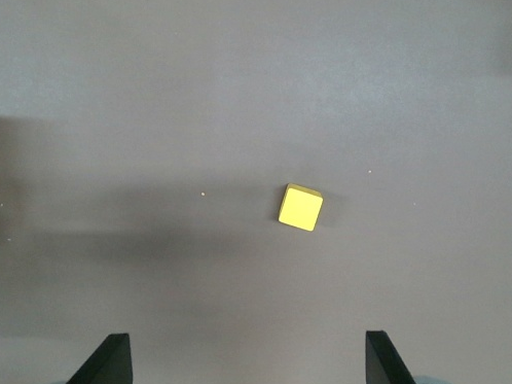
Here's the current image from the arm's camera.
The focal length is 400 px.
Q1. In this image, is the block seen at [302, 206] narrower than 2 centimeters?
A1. No.

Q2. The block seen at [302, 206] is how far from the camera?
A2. 55.0 centimeters.

